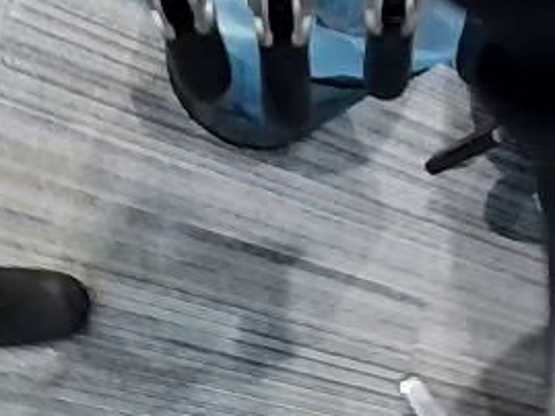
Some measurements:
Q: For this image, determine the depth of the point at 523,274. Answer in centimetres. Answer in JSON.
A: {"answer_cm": 69.3}
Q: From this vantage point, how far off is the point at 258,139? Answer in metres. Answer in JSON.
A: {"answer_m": 0.607}
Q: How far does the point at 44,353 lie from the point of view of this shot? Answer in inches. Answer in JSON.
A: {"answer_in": 21.7}
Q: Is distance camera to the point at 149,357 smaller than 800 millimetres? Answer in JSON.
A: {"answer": true}
